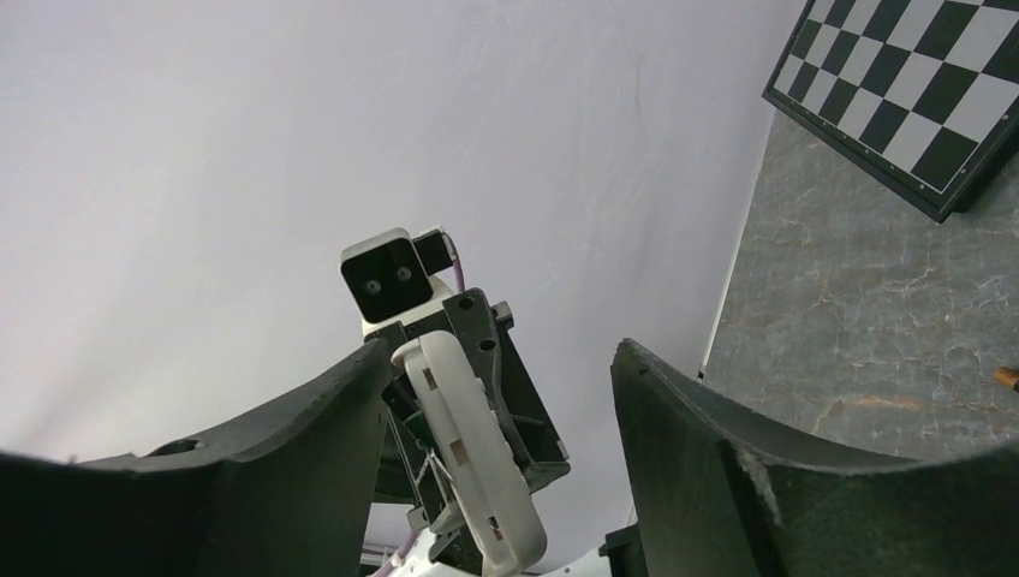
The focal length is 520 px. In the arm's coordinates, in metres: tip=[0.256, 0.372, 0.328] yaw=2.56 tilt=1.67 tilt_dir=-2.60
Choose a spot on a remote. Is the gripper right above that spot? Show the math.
Remote: at (470, 475)
Where the gripper would land: right of the picture
Gap right in the picture ≈ -0.003 m
Gap up in the picture ≈ -0.048 m
Picture right, in the arm's axes = (cos(yaw), sin(yaw)) = (cos(2.56), sin(2.56)) = (-0.836, 0.549)
Picture up, in the arm's axes = (-sin(yaw), cos(yaw)) = (-0.549, -0.836)
Move = gap right · picture right + gap up · picture up = -0.003 · (-0.836, 0.549) + (-0.048) · (-0.549, -0.836) = (0.029, 0.038) m
New position = tip + move = (0.256, 0.372) + (0.029, 0.038) = (0.285, 0.410) m
Distance to move = √(0.029² + 0.038²) = 0.048 m
Lined up (within 0.02 m)? 0.048 ≥ 0.02, so no
